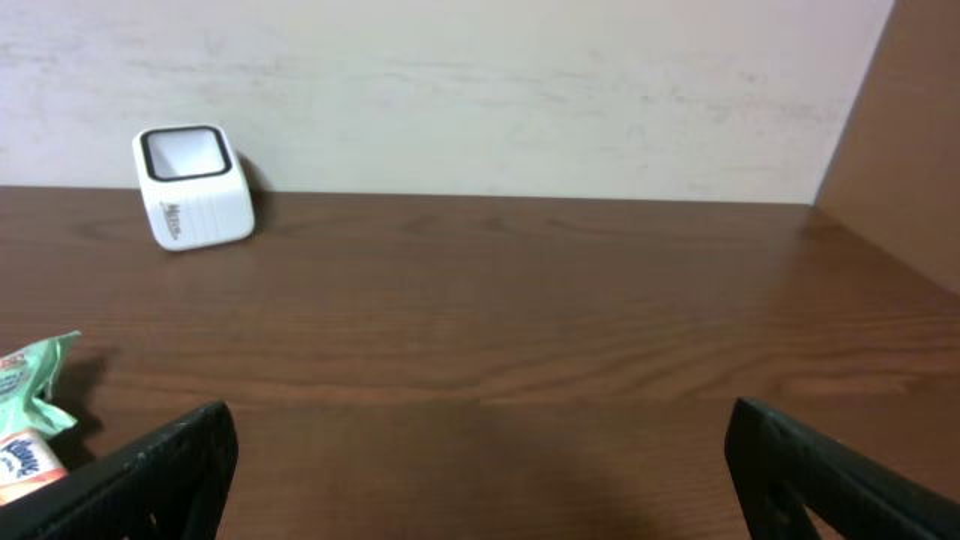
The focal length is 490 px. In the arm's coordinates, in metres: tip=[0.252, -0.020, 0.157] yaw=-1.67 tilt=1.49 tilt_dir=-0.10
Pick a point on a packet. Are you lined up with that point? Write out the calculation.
Packet: pixel (35, 420)
Going straight down, the gripper lands: below the picture
Offset right in the picture: about -0.228 m
Offset up in the picture: about 0.116 m
Picture right, in the arm's axes = (cos(yaw), sin(yaw)) = (cos(-1.67), sin(-1.67)) = (-0.099, -0.995)
Picture up, in the arm's axes = (-sin(yaw), cos(yaw)) = (0.995, -0.099)
Move = offset right * picture right + offset up * picture up = -0.228 * (-0.099, -0.995) + 0.116 * (0.995, -0.099) = (0.138, 0.215) m
Target = tip + move = (0.252, -0.020) + (0.138, 0.215) = (0.390, 0.195) m
Length of the move = sqrt(0.138^2 + 0.215^2) = 0.255 m
Lined up (within 0.02 m)? 0.255 >= 0.02, so no
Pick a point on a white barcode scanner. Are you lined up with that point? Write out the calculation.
White barcode scanner: pixel (195, 189)
Going straight down, the gripper lands: below the picture
Offset right in the picture: about -0.254 m
Offset up in the picture: about 0.355 m
Picture right, in the arm's axes = (cos(yaw), sin(yaw)) = (cos(-1.67), sin(-1.67)) = (-0.099, -0.995)
Picture up, in the arm's axes = (-sin(yaw), cos(yaw)) = (0.995, -0.099)
Move = offset right * picture right + offset up * picture up = -0.254 * (-0.099, -0.995) + 0.355 * (0.995, -0.099) = (0.378, 0.218) m
Target = tip + move = (0.252, -0.020) + (0.378, 0.218) = (0.630, 0.198) m
Length of the move = sqrt(0.378^2 + 0.218^2) = 0.436 m
Lined up (within 0.02 m)? 0.436 >= 0.02, so no
